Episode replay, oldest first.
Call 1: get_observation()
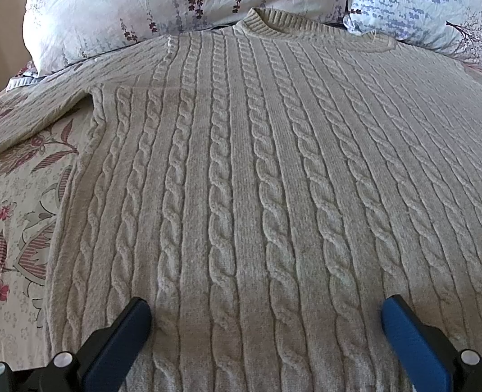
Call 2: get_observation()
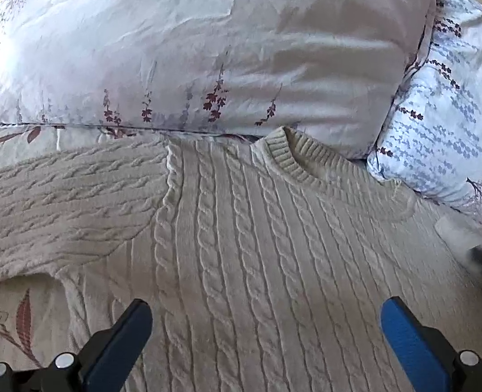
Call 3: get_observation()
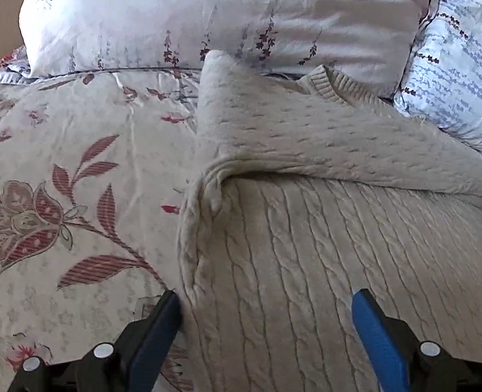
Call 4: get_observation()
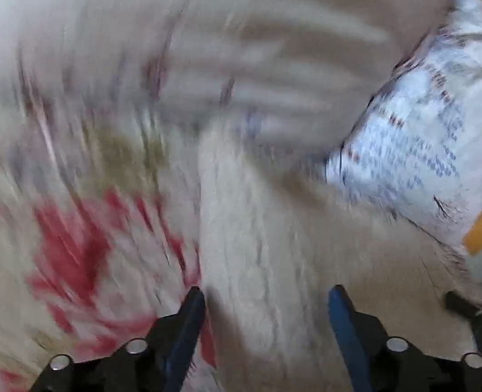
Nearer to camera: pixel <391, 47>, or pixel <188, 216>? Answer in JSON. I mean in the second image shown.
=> {"value": "pixel <188, 216>"}
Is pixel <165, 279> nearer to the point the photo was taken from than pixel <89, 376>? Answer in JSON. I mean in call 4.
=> {"value": false}
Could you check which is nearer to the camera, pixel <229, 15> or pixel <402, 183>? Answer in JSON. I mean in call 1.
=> {"value": "pixel <402, 183>"}
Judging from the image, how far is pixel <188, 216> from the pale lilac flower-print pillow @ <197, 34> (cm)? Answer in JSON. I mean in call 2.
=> {"value_cm": 15}
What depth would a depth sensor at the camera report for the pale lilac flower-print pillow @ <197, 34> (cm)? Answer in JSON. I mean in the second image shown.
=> {"value_cm": 20}
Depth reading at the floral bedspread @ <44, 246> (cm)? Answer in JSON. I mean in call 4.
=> {"value_cm": 12}
